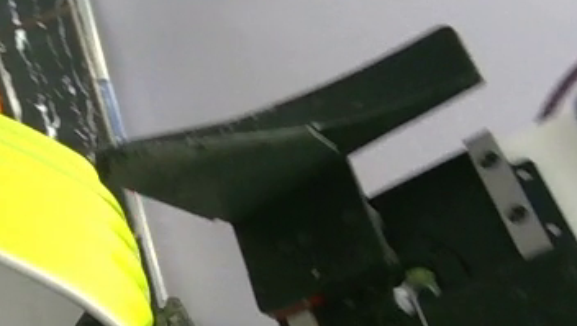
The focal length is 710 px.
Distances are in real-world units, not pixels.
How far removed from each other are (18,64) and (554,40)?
0.48m

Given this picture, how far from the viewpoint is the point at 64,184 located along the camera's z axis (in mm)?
117

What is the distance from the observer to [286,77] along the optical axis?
0.76 m

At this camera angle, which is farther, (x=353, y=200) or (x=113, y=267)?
(x=353, y=200)

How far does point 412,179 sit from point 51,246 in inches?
6.59

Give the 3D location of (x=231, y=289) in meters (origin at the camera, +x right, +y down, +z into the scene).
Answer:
(-0.068, 0.150, 0.839)

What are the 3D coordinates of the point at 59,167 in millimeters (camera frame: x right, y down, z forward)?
(-40, 1, 120)

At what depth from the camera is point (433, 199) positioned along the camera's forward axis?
24.5 cm

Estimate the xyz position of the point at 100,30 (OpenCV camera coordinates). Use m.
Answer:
(-0.214, -0.152, 0.798)

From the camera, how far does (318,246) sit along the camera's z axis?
9.62 inches

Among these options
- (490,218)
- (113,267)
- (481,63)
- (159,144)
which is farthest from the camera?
(481,63)

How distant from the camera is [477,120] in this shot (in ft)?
2.38

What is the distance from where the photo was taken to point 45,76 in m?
0.65

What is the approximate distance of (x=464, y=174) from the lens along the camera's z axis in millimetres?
243

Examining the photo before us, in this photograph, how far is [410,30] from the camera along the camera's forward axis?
0.72 meters

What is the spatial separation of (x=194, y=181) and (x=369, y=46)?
1.753ft

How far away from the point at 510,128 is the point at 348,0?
0.640ft

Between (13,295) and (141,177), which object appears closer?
(13,295)

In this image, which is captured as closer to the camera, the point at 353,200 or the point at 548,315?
the point at 548,315

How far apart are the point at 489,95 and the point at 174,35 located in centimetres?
32.4

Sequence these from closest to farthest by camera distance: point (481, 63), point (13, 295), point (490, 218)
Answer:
point (13, 295) < point (490, 218) < point (481, 63)

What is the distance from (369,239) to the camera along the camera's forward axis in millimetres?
237
